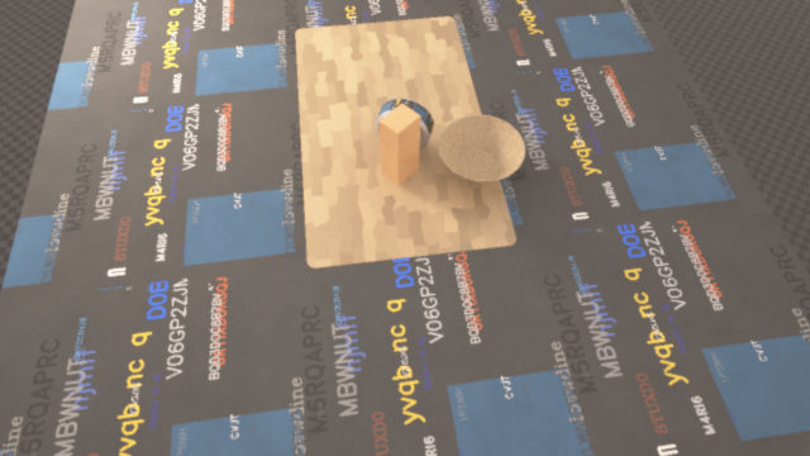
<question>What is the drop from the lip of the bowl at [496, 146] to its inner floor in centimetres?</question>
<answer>4</answer>
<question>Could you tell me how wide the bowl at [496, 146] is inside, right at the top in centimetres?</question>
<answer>13</answer>
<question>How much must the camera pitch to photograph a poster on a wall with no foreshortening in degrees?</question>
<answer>57</answer>
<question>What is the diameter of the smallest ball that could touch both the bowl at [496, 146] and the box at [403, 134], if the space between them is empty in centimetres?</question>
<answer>3</answer>
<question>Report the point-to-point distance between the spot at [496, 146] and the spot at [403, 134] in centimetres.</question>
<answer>18</answer>
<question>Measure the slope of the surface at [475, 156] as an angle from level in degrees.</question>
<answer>2</answer>
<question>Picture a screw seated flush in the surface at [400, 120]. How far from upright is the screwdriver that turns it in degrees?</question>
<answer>1</answer>
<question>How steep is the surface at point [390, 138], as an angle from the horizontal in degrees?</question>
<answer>89</answer>
